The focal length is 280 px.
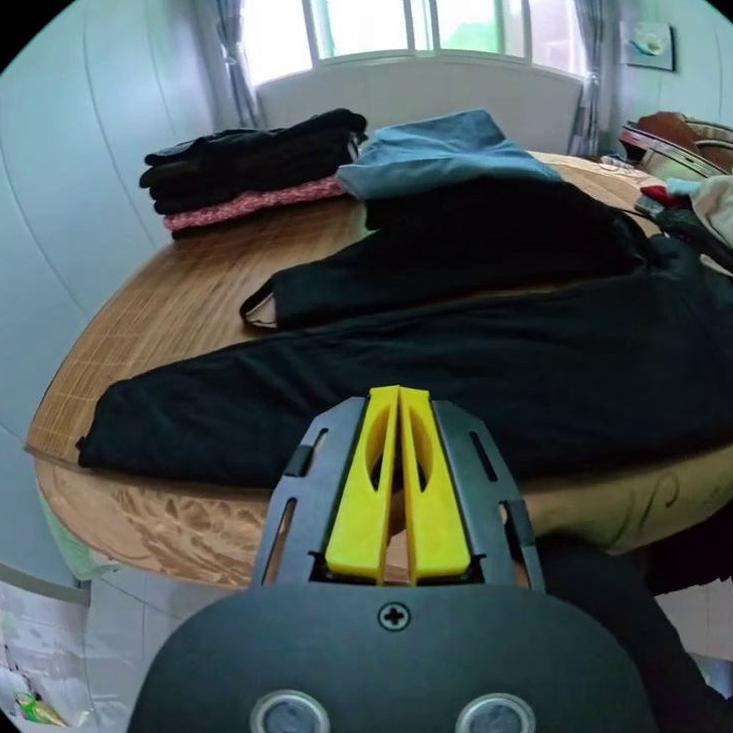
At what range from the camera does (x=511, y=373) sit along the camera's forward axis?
11.07 inches

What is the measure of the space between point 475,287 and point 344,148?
629 mm

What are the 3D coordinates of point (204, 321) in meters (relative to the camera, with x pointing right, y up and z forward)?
(-0.301, 0.089, 0.482)

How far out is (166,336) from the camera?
47.8 centimetres

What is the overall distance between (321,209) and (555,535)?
92.4cm

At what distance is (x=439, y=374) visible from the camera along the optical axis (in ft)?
0.97

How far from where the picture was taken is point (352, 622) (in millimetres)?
40

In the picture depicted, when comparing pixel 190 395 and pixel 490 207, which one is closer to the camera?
pixel 190 395

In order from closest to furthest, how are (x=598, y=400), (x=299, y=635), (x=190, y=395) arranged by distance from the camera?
(x=299, y=635)
(x=598, y=400)
(x=190, y=395)

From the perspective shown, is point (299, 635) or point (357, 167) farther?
point (357, 167)

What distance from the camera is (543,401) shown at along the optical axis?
10.02 inches

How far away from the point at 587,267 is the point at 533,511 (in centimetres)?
44.5

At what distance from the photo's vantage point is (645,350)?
0.853 ft

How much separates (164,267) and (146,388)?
56.8 cm

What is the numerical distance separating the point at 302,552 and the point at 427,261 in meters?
0.45

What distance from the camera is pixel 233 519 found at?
10.08 inches

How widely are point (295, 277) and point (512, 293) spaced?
360mm

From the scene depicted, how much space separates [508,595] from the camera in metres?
0.04

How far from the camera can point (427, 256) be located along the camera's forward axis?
44.2 centimetres

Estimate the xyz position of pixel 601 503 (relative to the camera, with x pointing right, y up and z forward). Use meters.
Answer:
(0.235, -0.132, 0.198)

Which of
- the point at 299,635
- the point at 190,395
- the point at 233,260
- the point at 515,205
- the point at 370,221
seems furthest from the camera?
the point at 233,260

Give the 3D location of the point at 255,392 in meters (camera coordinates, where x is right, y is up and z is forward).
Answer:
(-0.131, -0.028, 0.320)

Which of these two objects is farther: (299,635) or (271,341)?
(271,341)
